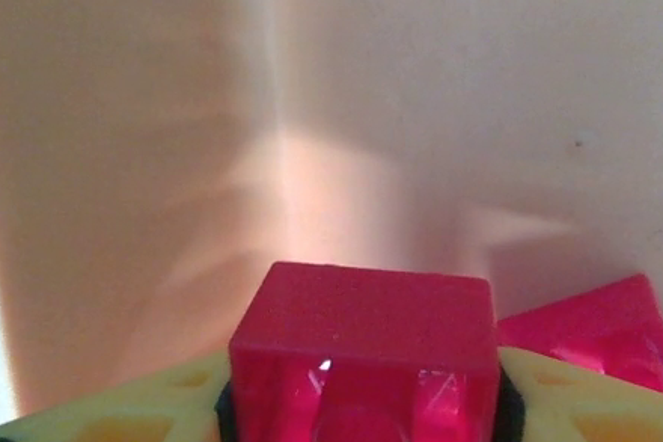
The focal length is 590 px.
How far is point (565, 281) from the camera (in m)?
0.117
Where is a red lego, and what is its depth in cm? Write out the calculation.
Location: (365, 368)
Edges: (232, 387), (496, 387)
Apparent size = 496 - 232 = 264 px
Physical size: about 3.2 cm
Distance from the camera = focal length * physical size / apparent size = 590 * 3.2 / 264 = 7.2 cm
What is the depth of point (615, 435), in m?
0.069
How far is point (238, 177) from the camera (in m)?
0.130
